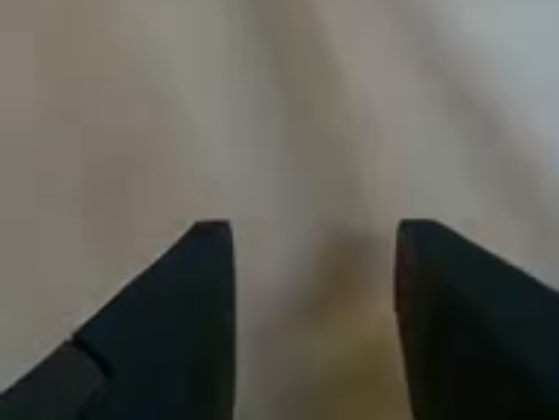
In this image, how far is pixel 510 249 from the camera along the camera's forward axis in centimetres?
15.9

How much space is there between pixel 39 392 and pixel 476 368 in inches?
1.48

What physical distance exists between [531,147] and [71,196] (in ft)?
0.261

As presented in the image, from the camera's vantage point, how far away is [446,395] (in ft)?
0.302

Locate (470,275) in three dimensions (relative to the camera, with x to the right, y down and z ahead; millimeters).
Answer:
(18, 6, 91)

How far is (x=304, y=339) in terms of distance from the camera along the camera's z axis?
14.6 centimetres

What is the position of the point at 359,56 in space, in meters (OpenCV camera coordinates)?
(0.014, -0.027, 0.167)

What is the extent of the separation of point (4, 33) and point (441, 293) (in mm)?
97

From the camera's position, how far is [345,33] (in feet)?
0.552

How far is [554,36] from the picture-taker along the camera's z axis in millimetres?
177

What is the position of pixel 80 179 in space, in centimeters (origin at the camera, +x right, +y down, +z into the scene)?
(-3.2, -0.5, 14.8)

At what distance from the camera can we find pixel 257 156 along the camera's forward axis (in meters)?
0.156

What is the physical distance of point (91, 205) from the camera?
0.483ft

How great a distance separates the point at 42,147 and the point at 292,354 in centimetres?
5.1

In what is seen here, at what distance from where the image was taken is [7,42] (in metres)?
0.154

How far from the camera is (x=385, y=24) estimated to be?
0.560 feet
